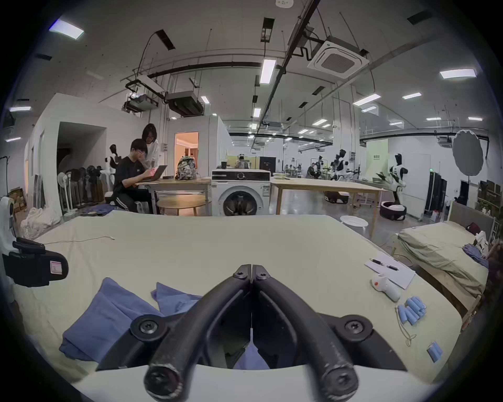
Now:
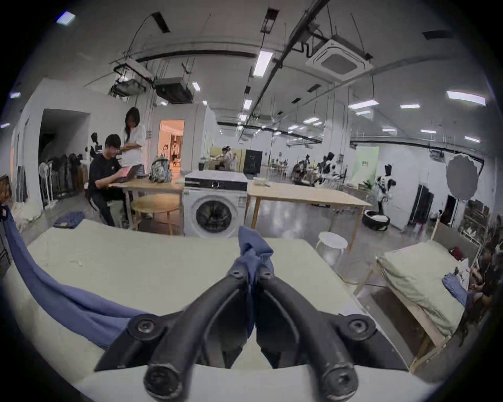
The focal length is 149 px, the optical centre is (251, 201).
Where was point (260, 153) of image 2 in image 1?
[274, 159]
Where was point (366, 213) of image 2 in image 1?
[383, 205]
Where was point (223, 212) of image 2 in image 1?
[248, 206]
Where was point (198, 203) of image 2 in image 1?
[226, 194]
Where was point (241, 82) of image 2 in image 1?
[249, 92]
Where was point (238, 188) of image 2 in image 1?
[262, 178]
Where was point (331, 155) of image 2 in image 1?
[342, 152]
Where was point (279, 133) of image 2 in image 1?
[290, 139]
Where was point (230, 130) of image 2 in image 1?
[242, 141]
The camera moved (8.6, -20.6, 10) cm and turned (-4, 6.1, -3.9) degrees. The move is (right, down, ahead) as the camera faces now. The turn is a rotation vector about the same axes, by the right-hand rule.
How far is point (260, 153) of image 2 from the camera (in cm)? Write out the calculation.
In image 1: (274, 159)
Lens distortion: small
Corrected for the turn = (274, 159) rotated by (4, -6.1, 3.9) degrees = (261, 149)
Disparity in y = 149 − 153 = -4 px, too small to triangulate
Depth ≈ 796.1 cm
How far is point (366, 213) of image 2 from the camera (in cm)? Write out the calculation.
In image 1: (383, 205)
Lens distortion: too large to triangulate
Depth ≈ 294.8 cm
